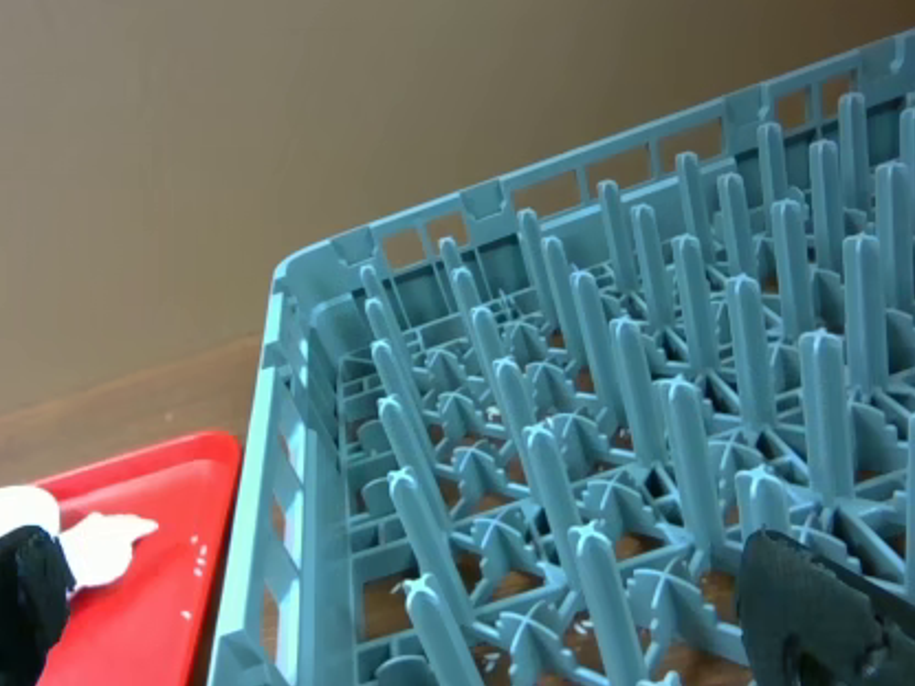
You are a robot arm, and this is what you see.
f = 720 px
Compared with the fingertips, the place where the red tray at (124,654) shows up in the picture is lower.
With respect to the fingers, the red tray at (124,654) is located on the left.
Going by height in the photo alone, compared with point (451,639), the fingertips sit higher.
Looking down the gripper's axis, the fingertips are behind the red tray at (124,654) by 6.8in.
